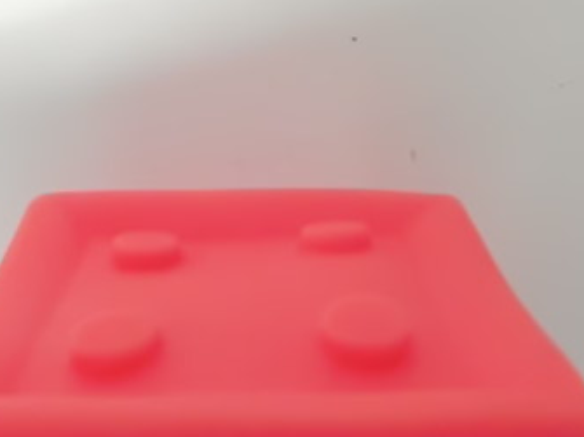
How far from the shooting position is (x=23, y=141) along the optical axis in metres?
0.132

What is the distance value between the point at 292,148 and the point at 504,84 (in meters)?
0.033

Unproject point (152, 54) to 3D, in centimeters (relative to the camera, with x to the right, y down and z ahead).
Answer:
(-2.0, -2.4, 12.8)

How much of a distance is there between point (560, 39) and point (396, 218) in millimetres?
46

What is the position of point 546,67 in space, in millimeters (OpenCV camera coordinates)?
(37, -22, 130)

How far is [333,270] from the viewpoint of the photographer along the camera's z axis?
0.090 m

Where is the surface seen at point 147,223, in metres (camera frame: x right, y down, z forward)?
(-0.016, 0.001, 0.098)

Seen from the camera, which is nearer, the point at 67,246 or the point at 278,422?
the point at 278,422

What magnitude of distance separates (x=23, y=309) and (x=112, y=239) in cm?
1.7

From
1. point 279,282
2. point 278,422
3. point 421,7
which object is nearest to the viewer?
point 278,422

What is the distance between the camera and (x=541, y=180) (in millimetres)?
136

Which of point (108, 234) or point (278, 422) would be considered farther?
point (108, 234)

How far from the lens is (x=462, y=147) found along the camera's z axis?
0.440 feet

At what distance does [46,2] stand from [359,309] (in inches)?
2.95

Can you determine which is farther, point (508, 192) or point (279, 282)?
point (508, 192)

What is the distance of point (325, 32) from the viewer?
12.8cm

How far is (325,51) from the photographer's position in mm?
129

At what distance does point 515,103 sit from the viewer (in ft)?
0.433

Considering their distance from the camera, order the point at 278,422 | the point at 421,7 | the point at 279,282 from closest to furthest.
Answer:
the point at 278,422 → the point at 279,282 → the point at 421,7

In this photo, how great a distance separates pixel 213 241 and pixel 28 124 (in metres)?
0.049

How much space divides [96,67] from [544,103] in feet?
0.218

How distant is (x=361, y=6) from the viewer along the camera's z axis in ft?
0.416

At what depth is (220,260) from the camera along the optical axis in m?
0.092
